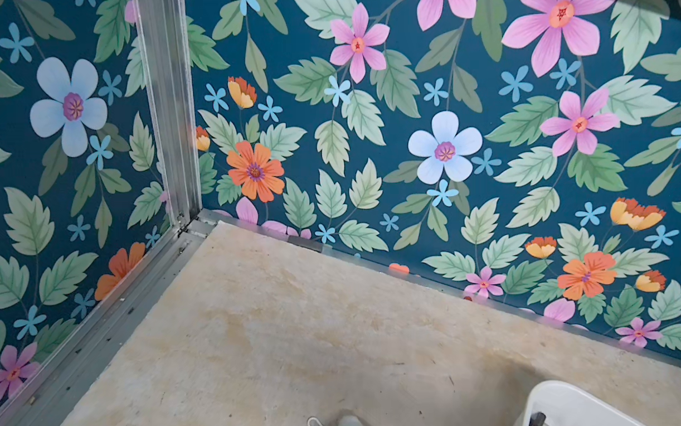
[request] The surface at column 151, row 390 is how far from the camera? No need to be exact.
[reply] About 37 cm.
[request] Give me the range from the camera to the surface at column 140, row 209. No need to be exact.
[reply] About 53 cm.
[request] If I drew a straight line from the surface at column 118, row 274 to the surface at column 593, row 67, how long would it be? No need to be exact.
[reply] About 61 cm.
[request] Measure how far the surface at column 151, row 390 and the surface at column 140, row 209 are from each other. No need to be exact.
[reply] About 24 cm.
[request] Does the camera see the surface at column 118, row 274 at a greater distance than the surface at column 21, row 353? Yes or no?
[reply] Yes.
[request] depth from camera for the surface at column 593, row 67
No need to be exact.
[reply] About 39 cm.
